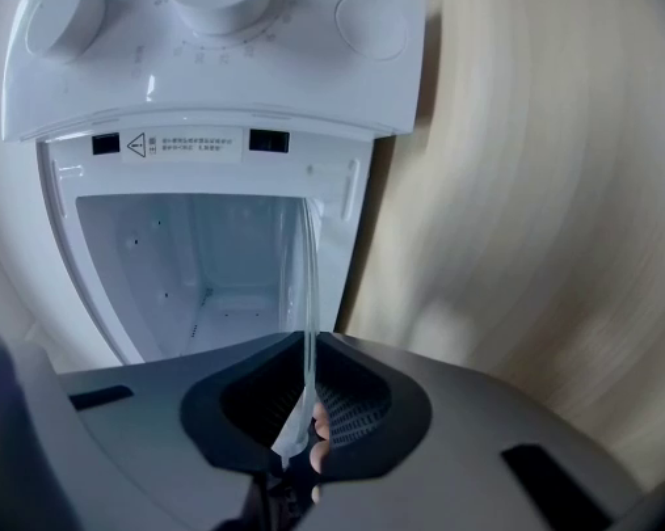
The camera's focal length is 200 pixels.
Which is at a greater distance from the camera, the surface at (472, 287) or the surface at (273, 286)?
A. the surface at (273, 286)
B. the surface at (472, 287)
A
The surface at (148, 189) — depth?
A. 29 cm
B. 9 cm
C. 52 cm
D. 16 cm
B
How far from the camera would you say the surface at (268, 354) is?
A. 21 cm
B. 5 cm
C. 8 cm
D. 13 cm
C
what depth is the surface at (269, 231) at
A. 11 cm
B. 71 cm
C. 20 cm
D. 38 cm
D
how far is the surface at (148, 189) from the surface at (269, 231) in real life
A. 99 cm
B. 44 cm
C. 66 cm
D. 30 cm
D
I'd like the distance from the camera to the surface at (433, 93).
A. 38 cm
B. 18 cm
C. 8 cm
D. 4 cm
C
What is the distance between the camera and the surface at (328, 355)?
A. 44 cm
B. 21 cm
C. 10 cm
C
